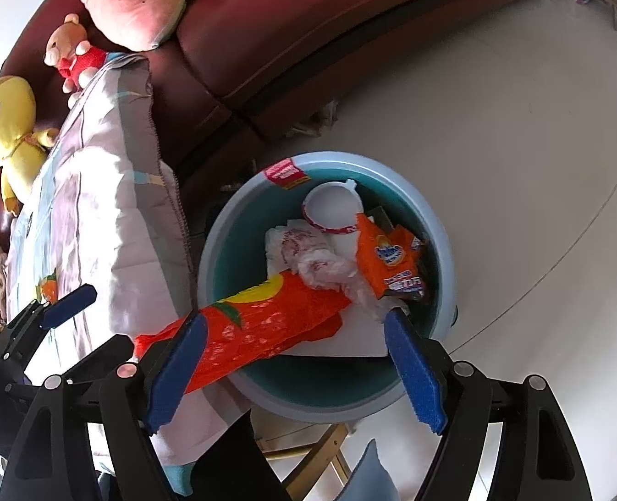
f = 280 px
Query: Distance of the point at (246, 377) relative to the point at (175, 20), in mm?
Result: They're about 795 mm apart.
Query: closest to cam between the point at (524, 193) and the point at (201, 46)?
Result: The nearer one is the point at (201, 46).
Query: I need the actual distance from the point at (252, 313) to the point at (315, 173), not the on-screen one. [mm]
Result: I'd say 138 mm.
